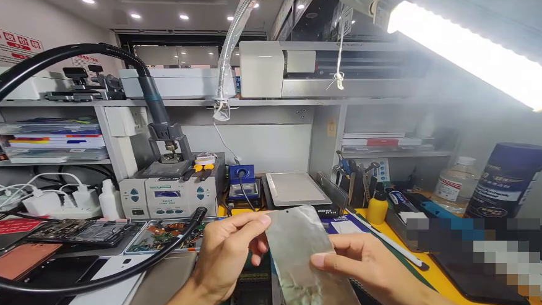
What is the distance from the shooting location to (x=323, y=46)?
1.412 ft

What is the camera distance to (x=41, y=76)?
15.51 inches

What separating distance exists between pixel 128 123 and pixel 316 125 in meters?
0.518

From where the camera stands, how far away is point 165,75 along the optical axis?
1.220 feet

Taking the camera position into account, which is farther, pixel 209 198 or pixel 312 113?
pixel 312 113

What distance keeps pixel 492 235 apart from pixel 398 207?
14.8 cm

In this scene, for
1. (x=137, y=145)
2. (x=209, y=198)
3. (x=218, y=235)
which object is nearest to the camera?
(x=218, y=235)

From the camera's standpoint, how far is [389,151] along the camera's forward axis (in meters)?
0.537

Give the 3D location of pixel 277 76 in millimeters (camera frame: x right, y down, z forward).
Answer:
(14, -204, 388)

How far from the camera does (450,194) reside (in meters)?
0.506

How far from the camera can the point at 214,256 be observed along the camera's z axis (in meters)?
0.209

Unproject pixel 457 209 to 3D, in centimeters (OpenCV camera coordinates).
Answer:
(47.5, 19.2, 54.3)

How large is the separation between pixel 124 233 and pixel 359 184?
1.726ft

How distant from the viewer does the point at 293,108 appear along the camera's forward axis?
0.618m

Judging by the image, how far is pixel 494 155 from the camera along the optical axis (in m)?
0.413

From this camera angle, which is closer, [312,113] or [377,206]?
[377,206]

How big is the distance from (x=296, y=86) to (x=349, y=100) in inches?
4.99

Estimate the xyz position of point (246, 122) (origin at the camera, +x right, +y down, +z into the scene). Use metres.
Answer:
(-0.082, -0.131, 0.638)

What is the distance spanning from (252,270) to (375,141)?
0.433 metres

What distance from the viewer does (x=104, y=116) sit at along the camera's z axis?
0.406m

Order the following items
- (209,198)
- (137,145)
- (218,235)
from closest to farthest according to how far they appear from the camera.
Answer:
(218,235), (209,198), (137,145)

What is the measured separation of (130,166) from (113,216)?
0.498 feet

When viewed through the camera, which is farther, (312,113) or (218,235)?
(312,113)
